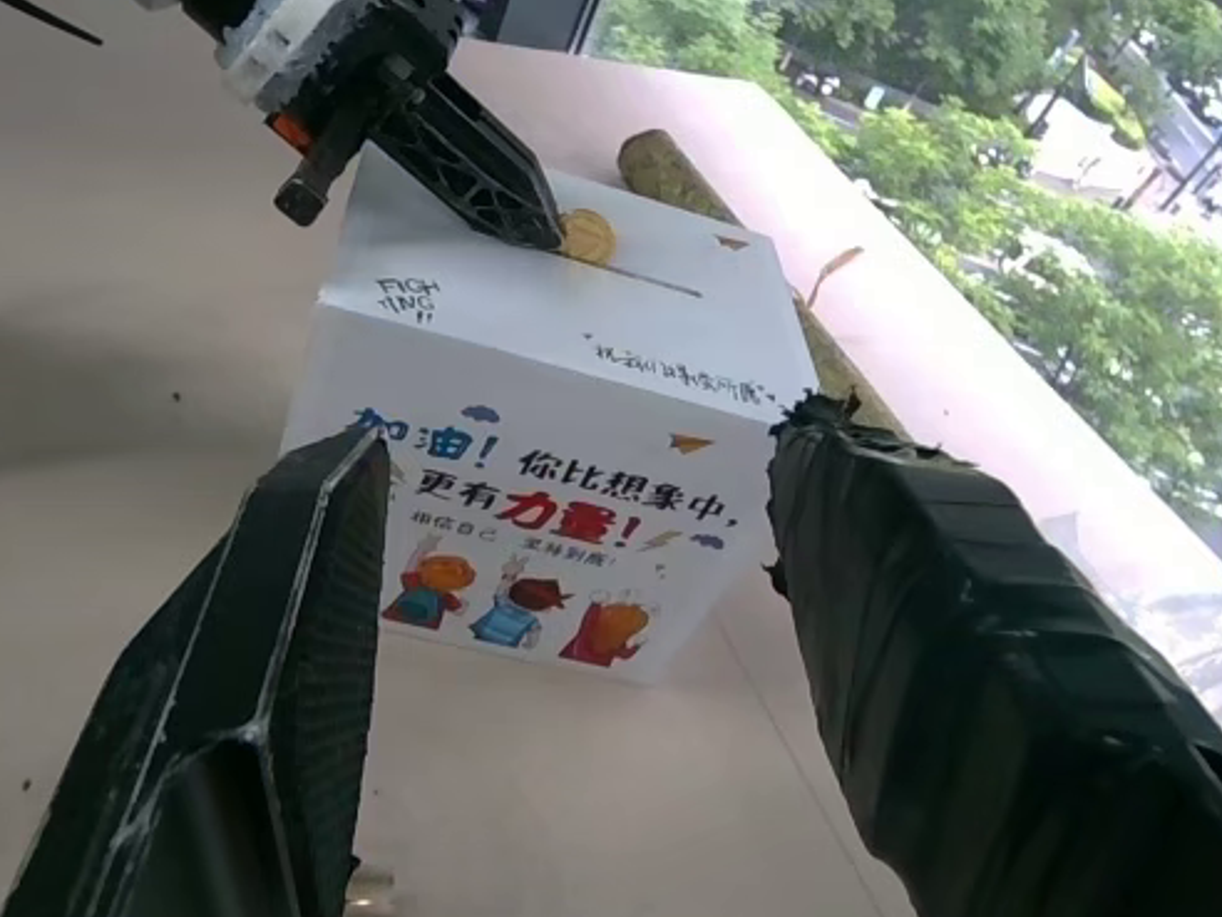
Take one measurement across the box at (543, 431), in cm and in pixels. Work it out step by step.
Real span ≈ 18.7 cm
Edge pixels: (493, 649), (601, 187)
Span in the image = √((601 - 493)² + (649 - 187)²) = 474 px
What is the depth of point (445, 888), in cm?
31.7
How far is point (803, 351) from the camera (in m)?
0.347
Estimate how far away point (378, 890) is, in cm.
30.2
